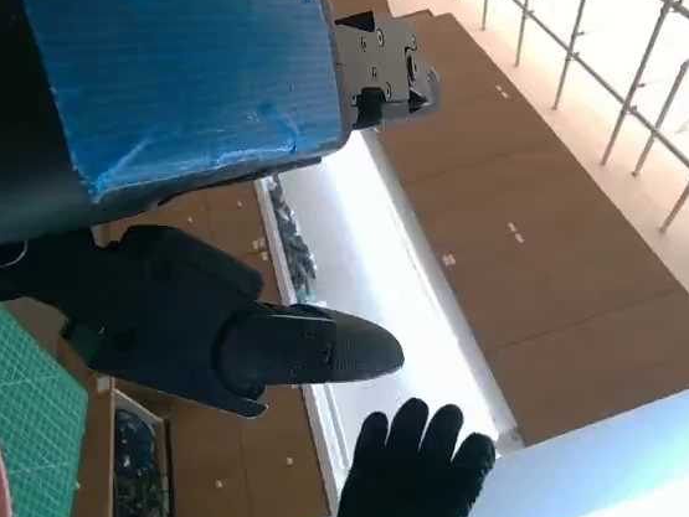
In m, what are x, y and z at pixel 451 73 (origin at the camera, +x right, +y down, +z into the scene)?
(0.641, -1.110, 2.887)

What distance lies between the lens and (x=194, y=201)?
250.0 centimetres

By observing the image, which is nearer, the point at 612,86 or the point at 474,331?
the point at 474,331

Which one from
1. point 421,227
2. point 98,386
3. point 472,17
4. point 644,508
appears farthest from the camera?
point 472,17

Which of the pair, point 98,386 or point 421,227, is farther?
point 421,227

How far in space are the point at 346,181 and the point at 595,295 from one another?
1.488 meters

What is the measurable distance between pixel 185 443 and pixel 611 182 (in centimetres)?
257.1

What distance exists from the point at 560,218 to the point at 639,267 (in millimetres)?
383

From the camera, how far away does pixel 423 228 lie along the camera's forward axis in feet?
7.482

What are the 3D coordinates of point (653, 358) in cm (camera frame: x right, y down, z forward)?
(113.7, 37.0, 175.5)

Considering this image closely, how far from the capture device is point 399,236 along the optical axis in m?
2.512

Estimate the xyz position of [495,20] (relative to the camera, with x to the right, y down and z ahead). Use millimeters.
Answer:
(1212, -1906, 3820)

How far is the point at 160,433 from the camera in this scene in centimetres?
178.1

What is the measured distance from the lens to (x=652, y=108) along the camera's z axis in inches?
109.48

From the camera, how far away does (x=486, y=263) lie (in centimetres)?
211.8

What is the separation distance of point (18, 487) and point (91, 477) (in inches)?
46.25

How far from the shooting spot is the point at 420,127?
8.772 feet

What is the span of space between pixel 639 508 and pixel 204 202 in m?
2.174

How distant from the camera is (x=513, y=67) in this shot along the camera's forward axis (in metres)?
3.482

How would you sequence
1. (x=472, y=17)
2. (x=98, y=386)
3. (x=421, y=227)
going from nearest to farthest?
(x=98, y=386)
(x=421, y=227)
(x=472, y=17)

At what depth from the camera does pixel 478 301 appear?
2.023 metres

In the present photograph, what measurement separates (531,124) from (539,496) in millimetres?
2097

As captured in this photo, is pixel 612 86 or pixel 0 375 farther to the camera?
pixel 612 86
